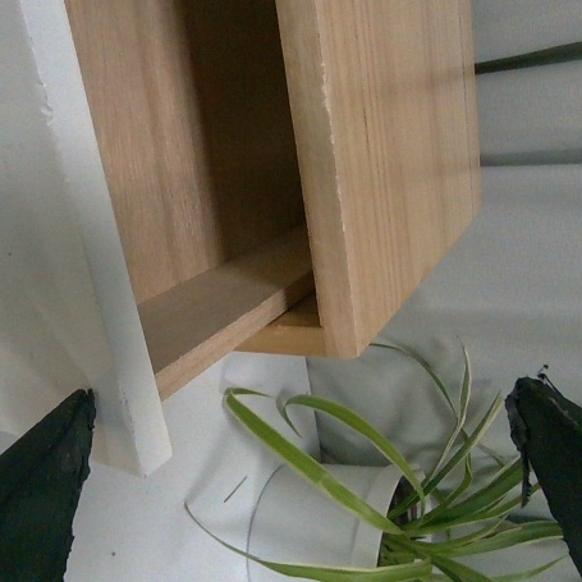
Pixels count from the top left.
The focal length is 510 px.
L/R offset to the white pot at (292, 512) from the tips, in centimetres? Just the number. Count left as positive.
-3.9
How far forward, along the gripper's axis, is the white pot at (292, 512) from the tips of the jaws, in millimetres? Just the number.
222
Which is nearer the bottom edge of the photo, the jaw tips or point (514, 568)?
point (514, 568)
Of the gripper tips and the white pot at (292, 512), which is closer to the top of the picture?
the gripper tips
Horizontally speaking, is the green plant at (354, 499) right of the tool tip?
yes
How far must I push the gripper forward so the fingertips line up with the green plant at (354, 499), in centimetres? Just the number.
18.0
